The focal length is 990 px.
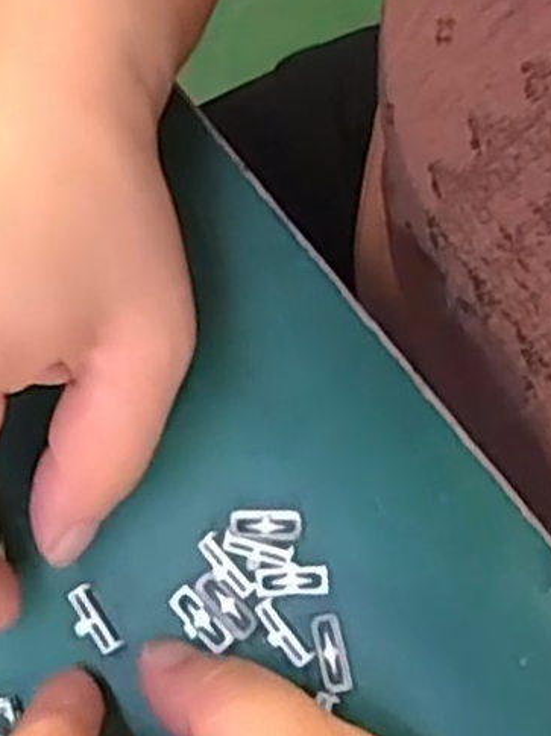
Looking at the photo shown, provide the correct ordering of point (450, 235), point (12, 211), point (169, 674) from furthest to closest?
1. point (450, 235)
2. point (169, 674)
3. point (12, 211)

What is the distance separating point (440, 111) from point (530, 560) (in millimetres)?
107

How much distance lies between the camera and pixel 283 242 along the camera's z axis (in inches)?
10.05

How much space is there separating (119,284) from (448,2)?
4.04 inches

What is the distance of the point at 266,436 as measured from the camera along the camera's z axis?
24.4cm

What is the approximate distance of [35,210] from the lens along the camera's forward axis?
18.8 cm

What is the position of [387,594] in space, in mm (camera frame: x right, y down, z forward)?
(26, 51, 236)

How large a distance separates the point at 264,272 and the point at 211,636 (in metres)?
0.09

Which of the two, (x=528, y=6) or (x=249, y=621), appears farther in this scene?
(x=249, y=621)

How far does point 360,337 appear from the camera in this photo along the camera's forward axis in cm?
25.1

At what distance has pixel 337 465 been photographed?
243 millimetres

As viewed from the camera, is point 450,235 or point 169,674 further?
point 450,235

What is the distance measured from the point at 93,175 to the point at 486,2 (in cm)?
9.5

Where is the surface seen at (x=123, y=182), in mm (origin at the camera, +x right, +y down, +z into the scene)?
(-31, -38, 200)

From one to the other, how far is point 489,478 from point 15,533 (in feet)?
0.37

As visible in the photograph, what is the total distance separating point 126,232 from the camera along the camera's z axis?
0.20m

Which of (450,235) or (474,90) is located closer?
(474,90)

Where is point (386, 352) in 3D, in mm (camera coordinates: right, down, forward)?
(28, -4, 250)

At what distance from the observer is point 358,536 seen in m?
0.24

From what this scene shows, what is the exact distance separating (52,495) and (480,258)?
11.5cm

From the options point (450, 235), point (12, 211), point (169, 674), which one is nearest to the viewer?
point (12, 211)

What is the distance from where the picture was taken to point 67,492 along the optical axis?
21.3 cm

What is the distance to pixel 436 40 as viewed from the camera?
0.23 metres
